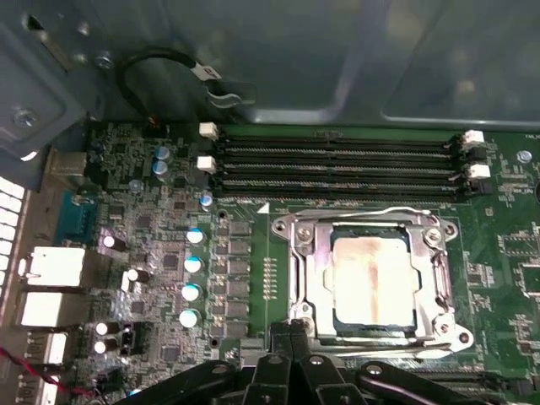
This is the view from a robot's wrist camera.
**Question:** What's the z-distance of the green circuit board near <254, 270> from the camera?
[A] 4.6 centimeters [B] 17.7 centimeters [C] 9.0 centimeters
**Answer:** B

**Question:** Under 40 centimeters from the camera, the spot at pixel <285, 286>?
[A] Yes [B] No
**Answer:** A

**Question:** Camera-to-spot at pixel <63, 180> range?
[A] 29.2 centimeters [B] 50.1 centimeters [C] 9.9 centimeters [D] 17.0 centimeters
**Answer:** D

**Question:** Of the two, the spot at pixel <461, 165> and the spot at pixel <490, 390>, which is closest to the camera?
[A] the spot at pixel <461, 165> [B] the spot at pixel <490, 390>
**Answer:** B

